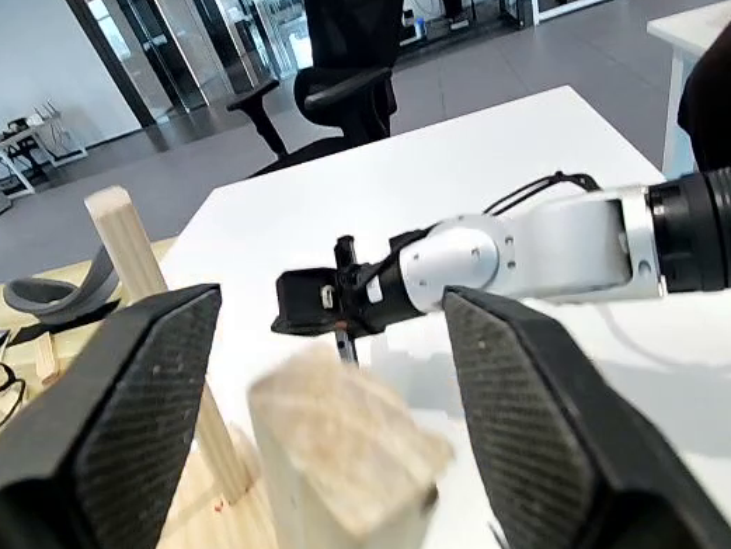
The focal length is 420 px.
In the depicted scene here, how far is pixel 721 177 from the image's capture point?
0.674ft

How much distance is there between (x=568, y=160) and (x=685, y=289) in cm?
38.2

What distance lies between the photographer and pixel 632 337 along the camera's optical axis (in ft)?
1.087

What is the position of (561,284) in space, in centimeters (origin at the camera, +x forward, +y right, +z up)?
(22.8, 10.1, -0.5)

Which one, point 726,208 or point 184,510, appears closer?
point 726,208

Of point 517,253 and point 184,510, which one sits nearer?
point 517,253

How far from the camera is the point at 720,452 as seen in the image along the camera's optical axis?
25.5cm

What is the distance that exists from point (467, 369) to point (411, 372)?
0.919ft

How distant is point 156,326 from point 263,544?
25.7 cm

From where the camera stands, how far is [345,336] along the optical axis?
31.5 cm

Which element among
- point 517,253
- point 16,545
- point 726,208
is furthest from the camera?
point 517,253

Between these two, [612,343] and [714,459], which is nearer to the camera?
[714,459]

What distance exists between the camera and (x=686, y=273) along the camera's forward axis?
21.1 cm

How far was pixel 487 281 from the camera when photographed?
251 millimetres

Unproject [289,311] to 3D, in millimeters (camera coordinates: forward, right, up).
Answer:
(310, -57, -27)

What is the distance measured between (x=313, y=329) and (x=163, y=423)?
0.252 metres

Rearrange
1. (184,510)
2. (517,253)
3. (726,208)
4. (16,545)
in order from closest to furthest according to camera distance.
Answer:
(16,545), (726,208), (517,253), (184,510)

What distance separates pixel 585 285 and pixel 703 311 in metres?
0.176

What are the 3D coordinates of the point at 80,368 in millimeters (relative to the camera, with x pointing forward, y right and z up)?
(59, -41, -14)

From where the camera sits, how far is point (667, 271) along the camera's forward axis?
21.4 centimetres

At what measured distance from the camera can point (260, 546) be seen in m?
0.263

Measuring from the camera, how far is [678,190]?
0.213m

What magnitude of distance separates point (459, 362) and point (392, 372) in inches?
11.06
